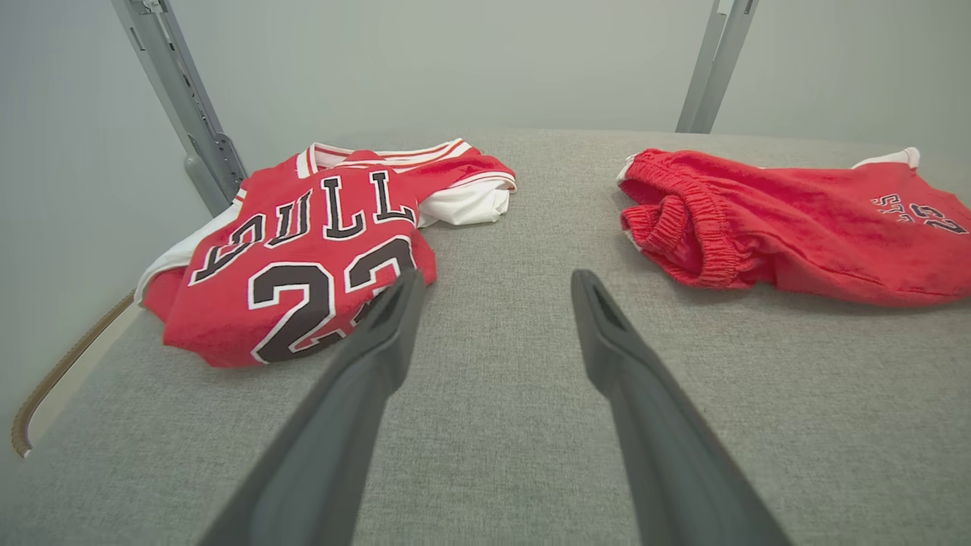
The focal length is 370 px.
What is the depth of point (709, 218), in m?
0.220
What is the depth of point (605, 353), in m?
0.080
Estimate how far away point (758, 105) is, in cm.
70.7
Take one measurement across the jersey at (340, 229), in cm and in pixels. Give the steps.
Real span ≈ 27.3 cm
Edges: (162, 339), (474, 148)
Span in pixels = √((474 - 162)² + (339 - 148)²) = 366 px
